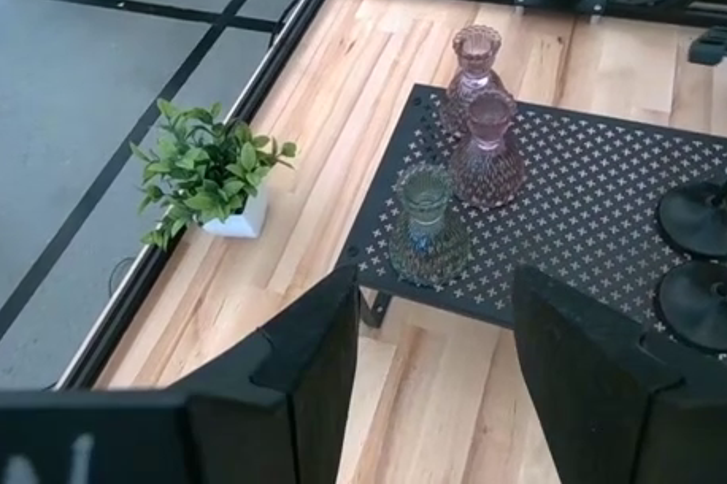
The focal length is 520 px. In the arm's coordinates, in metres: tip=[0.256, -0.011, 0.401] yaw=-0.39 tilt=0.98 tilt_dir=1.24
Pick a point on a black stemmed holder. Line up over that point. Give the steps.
Black stemmed holder: at (702, 216)
Spot straight below the gripper: below the image
Offset right in the image ≈ 0.216 m
Offset up in the image ≈ 0.181 m
Image right, in the arm's axes = (cos(yaw), sin(yaw)) = (cos(-0.39), sin(-0.39)) = (0.925, -0.380)
Image up, in the arm's axes = (-sin(yaw), cos(yaw)) = (0.380, 0.925)
Move = offset right * image right + offset up * image up = 0.216 * (0.925, -0.380) + 0.181 * (0.380, 0.925) = (0.269, 0.085) m
Target = tip + move = (0.256, -0.011) + (0.269, 0.085) = (0.525, 0.074) m
Length of the move = sqrt(0.269^2 + 0.085^2) = 0.282 m
Lined up already (within 0.02 m)? 0.282 >= 0.02, so no
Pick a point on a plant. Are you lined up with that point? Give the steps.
Plant: at (208, 161)
Spot straight below the gripper: below the image
Offset right in the image ≈ -0.213 m
Offset up in the image ≈ 0.280 m
Image right, in the arm's axes = (cos(yaw), sin(yaw)) = (cos(-0.39), sin(-0.39)) = (0.925, -0.380)
Image up, in the arm's axes = (-sin(yaw), cos(yaw)) = (0.380, 0.925)
Move = offset right * image right + offset up * image up = -0.213 * (0.925, -0.380) + 0.280 * (0.380, 0.925) = (-0.091, 0.340) m
Target = tip + move = (0.256, -0.011) + (-0.091, 0.340) = (0.165, 0.329) m
Length of the move = sqrt((-0.091)^2 + 0.340^2) = 0.352 m
Lined up (within 0.02 m)? 0.352 >= 0.02, so no
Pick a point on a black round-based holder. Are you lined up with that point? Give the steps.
Black round-based holder: at (710, 307)
Spot straight below the gripper: below the image
Offset right in the image ≈ 0.194 m
Offset up in the image ≈ 0.104 m
Image right, in the arm's axes = (cos(yaw), sin(yaw)) = (cos(-0.39), sin(-0.39)) = (0.925, -0.380)
Image up, in the arm's axes = (-sin(yaw), cos(yaw)) = (0.380, 0.925)
Move = offset right * image right + offset up * image up = 0.194 * (0.925, -0.380) + 0.104 * (0.380, 0.925) = (0.219, 0.022) m
Target = tip + move = (0.256, -0.011) + (0.219, 0.022) = (0.475, 0.011) m
Length of the move = sqrt(0.219^2 + 0.022^2) = 0.220 m
Lined up (within 0.02 m)? 0.220 >= 0.02, so no
